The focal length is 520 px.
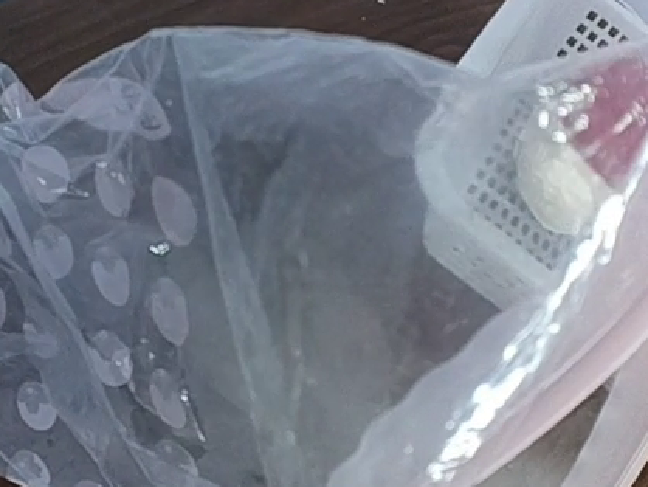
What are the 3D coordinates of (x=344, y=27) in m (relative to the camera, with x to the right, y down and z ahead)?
(0.017, -0.173, 0.394)

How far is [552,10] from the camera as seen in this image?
337 mm

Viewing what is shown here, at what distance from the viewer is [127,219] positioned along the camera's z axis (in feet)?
0.999

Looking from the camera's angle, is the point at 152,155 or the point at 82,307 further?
the point at 152,155

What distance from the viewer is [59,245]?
28.7cm

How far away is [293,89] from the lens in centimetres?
35.9

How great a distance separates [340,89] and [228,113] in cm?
8.2

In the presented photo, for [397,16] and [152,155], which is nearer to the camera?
[152,155]

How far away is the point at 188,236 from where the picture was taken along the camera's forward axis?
30.9cm

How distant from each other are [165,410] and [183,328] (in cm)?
4.8

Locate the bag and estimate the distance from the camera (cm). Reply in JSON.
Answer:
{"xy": [118, 297], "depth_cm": 28.4}

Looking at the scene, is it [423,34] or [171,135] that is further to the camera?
[423,34]

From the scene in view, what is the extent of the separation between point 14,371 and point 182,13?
0.928 feet

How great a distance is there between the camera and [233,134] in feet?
1.117

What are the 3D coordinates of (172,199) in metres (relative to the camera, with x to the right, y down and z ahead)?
(-0.094, -0.028, 0.316)

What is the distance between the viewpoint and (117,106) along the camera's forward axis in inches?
12.97

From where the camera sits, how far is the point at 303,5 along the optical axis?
39.4 cm

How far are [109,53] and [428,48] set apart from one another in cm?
25.1
